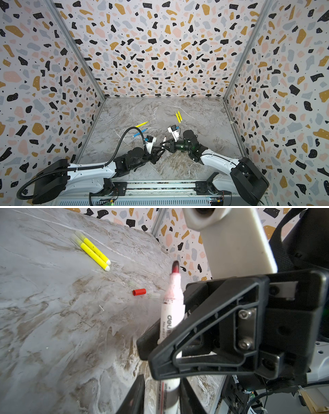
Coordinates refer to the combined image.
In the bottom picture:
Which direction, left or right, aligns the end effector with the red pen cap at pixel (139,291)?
left
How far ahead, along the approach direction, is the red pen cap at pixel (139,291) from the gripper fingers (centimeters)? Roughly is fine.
26
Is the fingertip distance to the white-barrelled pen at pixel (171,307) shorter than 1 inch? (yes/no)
no
